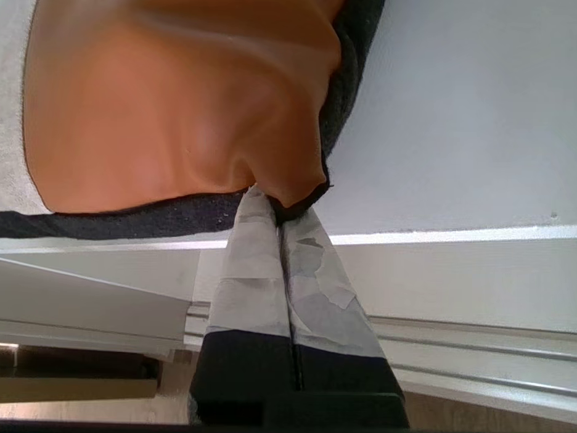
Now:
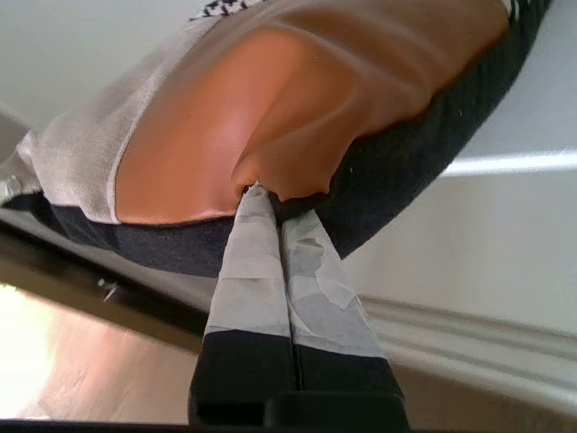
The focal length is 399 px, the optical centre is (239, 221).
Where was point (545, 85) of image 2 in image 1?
[370, 120]
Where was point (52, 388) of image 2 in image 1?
out of view
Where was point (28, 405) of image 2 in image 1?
out of view
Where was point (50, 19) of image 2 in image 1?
out of view
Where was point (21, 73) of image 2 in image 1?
out of view
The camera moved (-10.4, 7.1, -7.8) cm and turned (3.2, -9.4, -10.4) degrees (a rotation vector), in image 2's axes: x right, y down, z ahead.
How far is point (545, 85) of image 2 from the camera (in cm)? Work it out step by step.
Same point in image 1: (370, 120)
Lens distortion: small
Without the rotation = (370, 120) rotated by (-3.2, 9.4, 10.4) degrees = (461, 170)
Shift in y = 170 - 85 = 85 px
Pixels from centre = 170 - 221 = -51 px
Depth = (focal length × move down - pixels from centre × move ahead) / shift = (399 × 7.1 - (-51) × (-7.8)) / 85 = (2832.9 - 397.8) / 85 = 2435.1 / 85 = 28.6 cm
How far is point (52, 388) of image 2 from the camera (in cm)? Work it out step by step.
Same point in image 1: out of view, so can't triangulate
Estimated depth ≈ 178.5 cm
